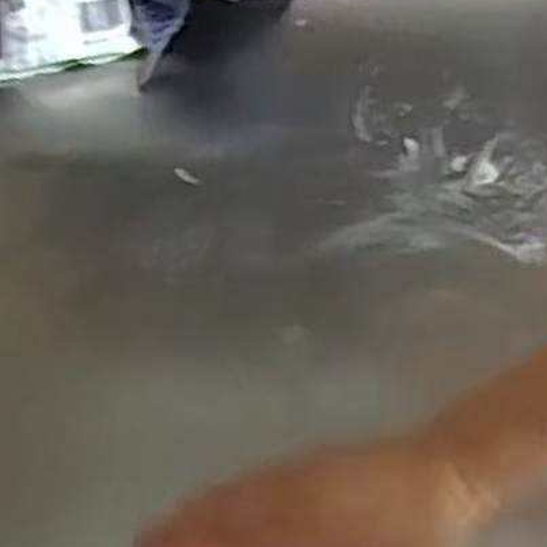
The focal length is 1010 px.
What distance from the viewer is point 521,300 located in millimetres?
625

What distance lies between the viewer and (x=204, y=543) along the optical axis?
0.471m

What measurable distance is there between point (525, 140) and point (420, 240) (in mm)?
115

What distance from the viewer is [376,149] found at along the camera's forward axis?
684 mm

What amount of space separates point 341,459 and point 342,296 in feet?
0.520

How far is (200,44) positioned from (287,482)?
0.418m

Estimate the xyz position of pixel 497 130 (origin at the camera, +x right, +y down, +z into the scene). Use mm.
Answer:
(150, -96, 697)

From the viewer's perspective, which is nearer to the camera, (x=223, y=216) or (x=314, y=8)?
(x=223, y=216)

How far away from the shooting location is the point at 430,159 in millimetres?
679

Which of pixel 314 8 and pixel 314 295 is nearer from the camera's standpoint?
pixel 314 295

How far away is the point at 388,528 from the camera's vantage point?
46.8 cm

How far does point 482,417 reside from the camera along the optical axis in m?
0.485

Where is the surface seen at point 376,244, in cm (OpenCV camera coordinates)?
(6.4, -1.8, 64.2)

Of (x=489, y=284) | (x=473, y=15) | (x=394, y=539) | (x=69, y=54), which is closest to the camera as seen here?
(x=394, y=539)

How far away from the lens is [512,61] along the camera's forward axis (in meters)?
0.918

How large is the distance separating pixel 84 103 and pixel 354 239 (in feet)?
0.833

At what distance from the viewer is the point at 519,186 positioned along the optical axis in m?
0.666

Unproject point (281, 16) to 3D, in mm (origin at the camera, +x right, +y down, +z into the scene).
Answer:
(6, -201, 793)

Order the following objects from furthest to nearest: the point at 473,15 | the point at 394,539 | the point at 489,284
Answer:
the point at 473,15 > the point at 489,284 > the point at 394,539

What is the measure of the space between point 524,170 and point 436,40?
238 mm

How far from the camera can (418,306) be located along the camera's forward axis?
637mm

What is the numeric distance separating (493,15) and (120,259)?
41.8 centimetres
